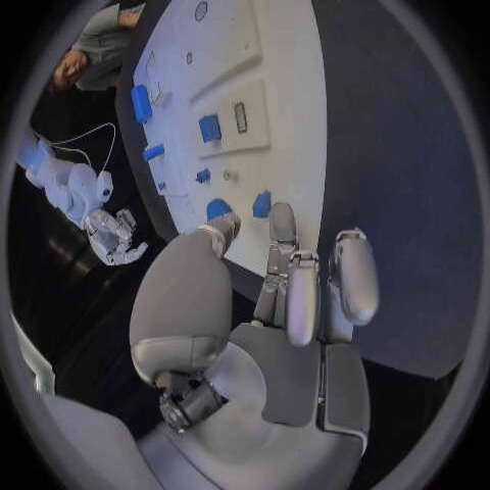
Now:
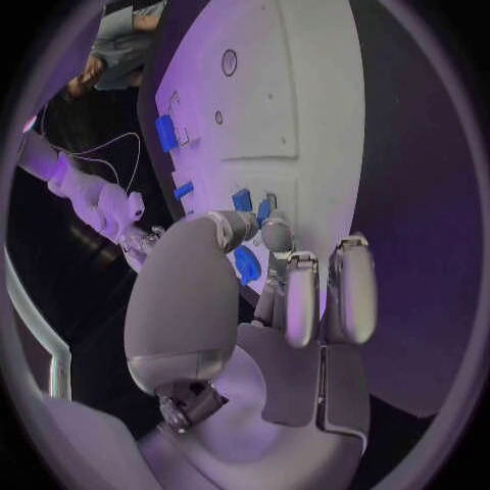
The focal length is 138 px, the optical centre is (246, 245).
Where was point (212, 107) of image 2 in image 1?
[184, 52]
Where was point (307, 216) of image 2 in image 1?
[278, 117]
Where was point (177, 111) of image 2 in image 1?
[151, 71]
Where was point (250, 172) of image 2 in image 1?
[217, 97]
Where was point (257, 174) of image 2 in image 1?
[224, 94]
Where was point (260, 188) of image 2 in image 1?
[227, 106]
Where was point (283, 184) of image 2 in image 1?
[249, 89]
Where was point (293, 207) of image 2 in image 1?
[261, 109]
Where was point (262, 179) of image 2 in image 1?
[229, 95]
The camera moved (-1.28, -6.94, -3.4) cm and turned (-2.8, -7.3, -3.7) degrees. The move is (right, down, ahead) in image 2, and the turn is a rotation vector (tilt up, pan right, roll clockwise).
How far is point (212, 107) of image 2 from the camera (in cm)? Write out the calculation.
In image 1: (184, 52)
Lens distortion: too large to triangulate
Depth ≈ 12.7 cm
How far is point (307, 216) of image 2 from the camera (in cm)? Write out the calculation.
In image 1: (278, 117)
Lens distortion: too large to triangulate
Depth ≈ 12.3 cm
